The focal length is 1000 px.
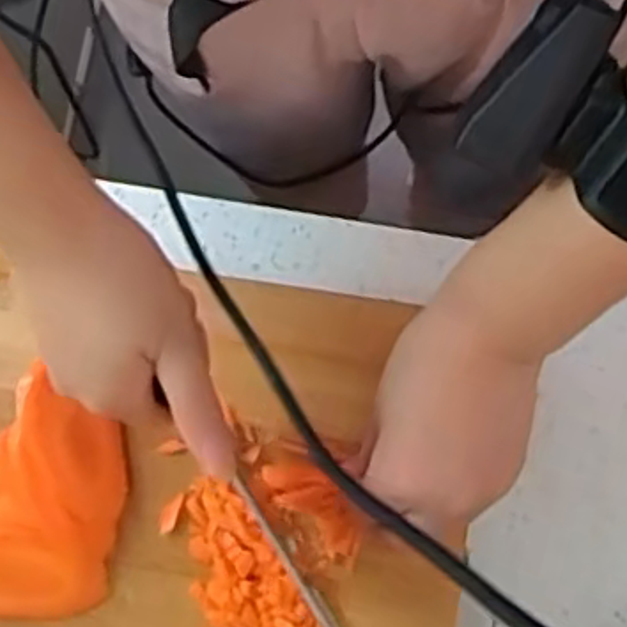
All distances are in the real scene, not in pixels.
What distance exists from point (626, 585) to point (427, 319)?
0.20m

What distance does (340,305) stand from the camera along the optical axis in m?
0.48

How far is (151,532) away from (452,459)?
0.17 m

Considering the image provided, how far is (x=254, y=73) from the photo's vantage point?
49.5cm

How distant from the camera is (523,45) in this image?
349 mm

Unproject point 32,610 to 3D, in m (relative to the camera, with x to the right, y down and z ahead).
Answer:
(-0.137, 0.144, 0.494)

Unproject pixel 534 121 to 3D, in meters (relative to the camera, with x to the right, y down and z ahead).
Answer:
(0.079, -0.069, 0.355)

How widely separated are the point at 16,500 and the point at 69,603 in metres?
0.06

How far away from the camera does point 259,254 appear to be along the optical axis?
54.9 centimetres

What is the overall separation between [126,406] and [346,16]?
183mm

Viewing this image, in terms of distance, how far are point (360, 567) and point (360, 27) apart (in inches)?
10.14

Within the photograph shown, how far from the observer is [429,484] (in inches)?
16.01

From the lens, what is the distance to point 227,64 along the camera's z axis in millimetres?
488

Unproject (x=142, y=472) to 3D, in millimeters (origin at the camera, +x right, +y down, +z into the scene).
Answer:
(-86, 80, 509)

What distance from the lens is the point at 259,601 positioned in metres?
0.49

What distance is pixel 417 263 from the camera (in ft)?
1.78

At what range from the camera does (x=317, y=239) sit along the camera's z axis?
0.55m
